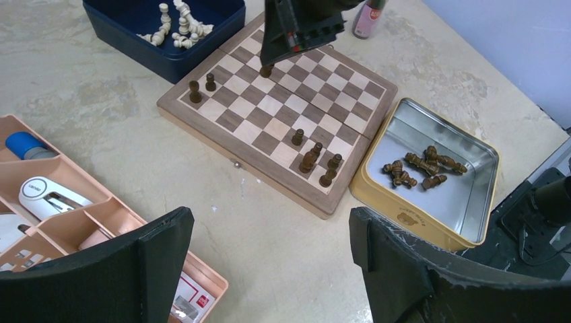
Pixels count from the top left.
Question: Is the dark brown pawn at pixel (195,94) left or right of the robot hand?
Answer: left

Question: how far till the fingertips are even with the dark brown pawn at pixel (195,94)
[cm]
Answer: 26.2

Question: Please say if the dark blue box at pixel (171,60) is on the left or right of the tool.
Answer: left

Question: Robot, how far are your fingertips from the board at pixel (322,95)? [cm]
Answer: 35.4

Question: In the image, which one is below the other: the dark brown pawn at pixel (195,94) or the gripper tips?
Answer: the gripper tips

